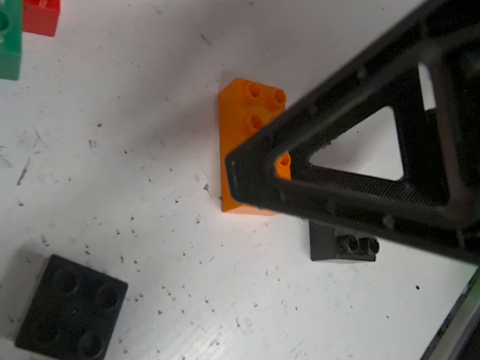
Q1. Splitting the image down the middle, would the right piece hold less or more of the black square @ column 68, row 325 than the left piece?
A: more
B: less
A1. B

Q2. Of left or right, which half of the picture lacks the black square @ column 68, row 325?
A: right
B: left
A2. A

